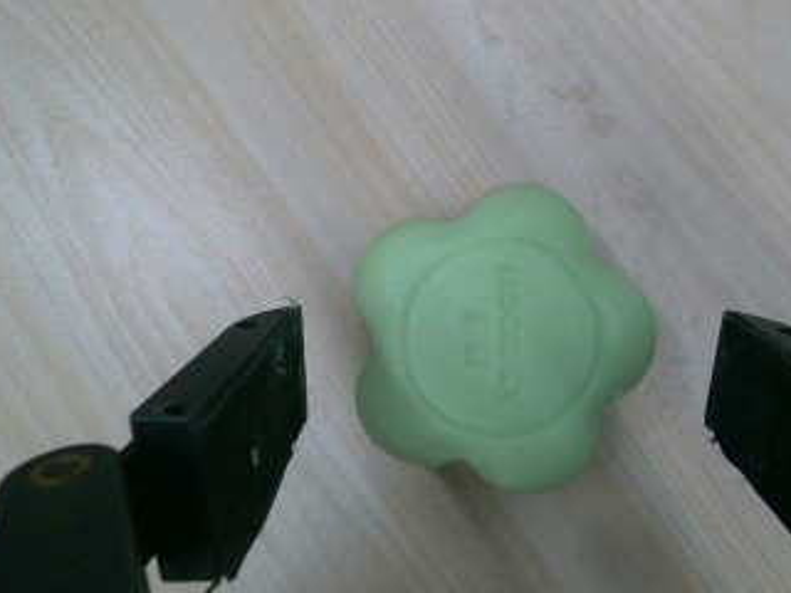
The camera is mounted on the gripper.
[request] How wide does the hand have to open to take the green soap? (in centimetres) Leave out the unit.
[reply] 5.7
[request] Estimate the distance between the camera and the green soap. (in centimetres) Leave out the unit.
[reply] 10.3
